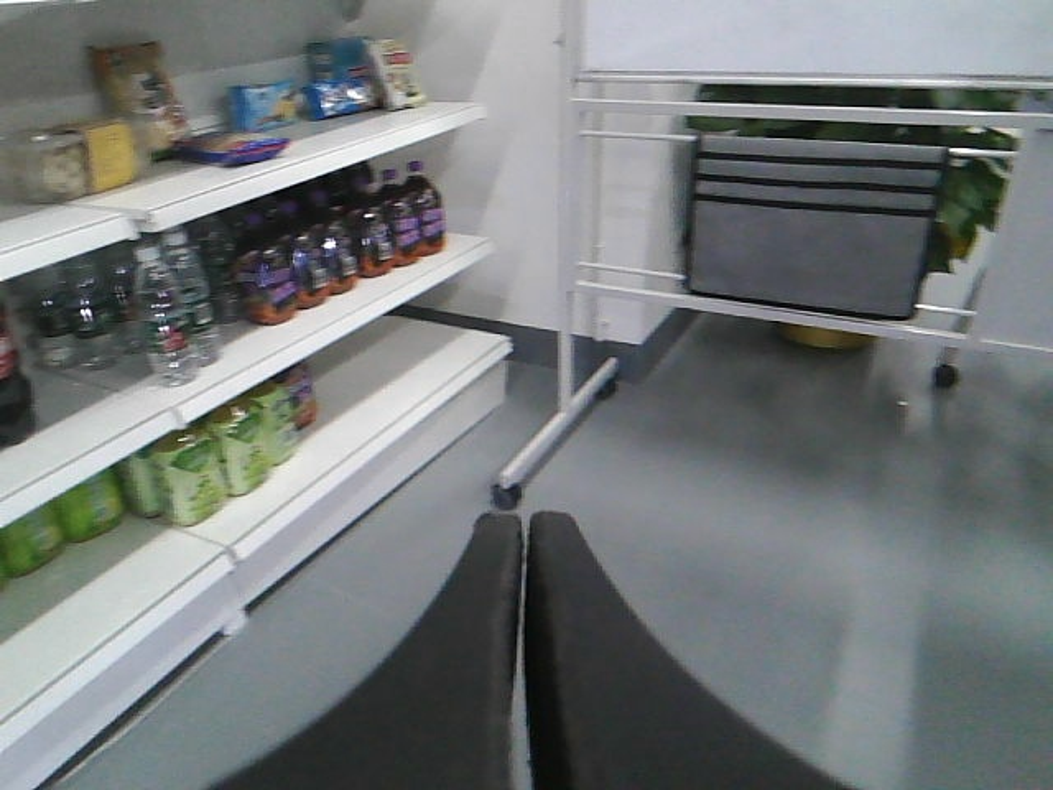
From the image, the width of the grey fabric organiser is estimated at 0.38 m.
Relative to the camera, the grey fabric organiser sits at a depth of 1.39 m.
